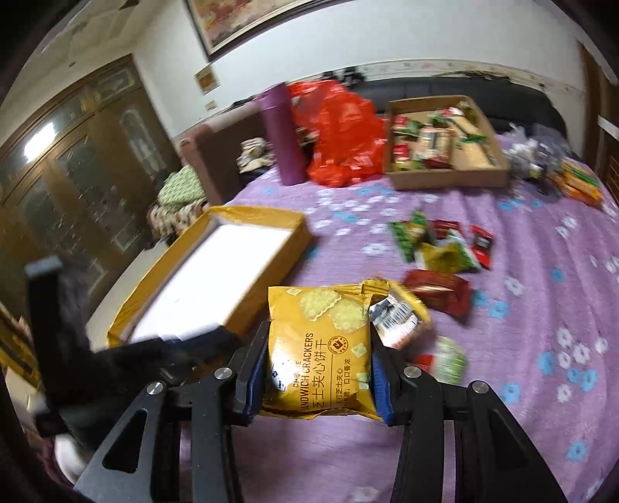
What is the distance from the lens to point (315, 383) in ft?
0.28

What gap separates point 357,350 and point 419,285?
14.9 centimetres

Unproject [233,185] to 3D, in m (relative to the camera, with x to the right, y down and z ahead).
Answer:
(-0.525, -0.516, 1.402)

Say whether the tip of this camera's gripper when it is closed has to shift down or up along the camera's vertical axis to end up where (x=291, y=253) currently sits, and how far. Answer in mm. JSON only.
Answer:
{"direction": "up", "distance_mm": 52}

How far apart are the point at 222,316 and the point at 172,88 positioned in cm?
319.1

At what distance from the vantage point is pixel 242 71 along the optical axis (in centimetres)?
153.4

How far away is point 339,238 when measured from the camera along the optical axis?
329mm

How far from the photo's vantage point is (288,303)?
0.11m

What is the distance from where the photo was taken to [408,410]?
62 mm

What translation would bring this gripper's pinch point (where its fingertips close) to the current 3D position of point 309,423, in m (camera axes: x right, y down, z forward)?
(-0.007, 0.100, 0.045)

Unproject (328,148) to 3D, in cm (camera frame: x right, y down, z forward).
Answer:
(2.5, -22.3, 41.4)

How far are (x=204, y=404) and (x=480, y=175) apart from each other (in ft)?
1.30

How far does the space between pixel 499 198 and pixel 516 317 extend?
20.8cm

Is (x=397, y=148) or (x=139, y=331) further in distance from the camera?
(x=397, y=148)

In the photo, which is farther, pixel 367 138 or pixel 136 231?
pixel 136 231

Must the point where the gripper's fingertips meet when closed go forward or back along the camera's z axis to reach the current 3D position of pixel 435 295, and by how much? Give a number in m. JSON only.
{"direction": "forward", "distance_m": 0.073}

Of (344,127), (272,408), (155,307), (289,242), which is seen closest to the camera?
(272,408)

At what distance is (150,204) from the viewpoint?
99.37 inches

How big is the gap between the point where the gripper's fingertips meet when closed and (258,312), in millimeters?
156

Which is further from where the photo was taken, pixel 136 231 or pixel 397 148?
pixel 136 231

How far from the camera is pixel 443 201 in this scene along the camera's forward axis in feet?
1.03

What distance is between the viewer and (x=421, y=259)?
25.1cm

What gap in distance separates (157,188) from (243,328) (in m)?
3.27

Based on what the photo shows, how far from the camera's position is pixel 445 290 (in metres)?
0.20

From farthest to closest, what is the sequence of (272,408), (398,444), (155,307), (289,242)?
(155,307) > (289,242) > (398,444) > (272,408)

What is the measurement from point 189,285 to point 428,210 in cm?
38.4

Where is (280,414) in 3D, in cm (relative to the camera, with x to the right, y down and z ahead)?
(-1.4, 6.1, 8.4)
